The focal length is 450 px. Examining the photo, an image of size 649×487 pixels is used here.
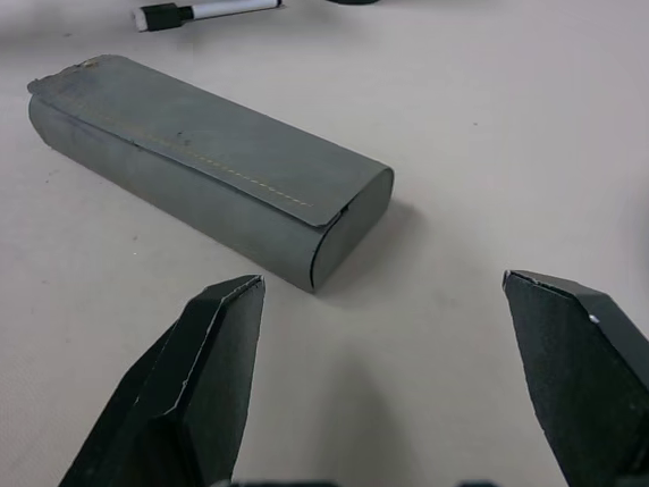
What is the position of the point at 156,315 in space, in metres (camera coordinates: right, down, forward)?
(-0.054, 0.023, 0.144)

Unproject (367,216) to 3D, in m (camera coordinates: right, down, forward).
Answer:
(0.016, -0.010, 0.162)

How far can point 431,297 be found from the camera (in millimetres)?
153

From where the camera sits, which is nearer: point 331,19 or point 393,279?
point 393,279

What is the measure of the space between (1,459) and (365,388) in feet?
0.315

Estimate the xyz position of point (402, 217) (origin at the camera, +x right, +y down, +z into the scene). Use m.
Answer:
(0.031, -0.010, 0.179)

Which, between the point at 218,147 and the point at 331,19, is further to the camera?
the point at 331,19

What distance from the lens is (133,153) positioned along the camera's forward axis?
0.542ft

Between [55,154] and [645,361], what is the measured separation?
0.222 metres

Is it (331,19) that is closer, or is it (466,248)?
(466,248)

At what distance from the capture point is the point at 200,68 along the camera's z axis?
24.5 cm

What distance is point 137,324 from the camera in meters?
0.141

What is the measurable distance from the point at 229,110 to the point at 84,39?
149 millimetres

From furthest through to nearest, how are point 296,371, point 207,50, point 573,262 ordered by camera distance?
point 207,50 → point 573,262 → point 296,371

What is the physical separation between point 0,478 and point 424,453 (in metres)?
0.107

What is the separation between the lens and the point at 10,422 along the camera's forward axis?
120 mm

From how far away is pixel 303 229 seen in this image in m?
0.138

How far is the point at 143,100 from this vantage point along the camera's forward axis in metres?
0.183

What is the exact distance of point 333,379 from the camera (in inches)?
5.11

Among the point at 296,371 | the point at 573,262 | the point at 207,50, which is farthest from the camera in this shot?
the point at 207,50

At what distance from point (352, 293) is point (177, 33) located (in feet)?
0.692

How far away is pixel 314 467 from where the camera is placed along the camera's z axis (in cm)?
11.3
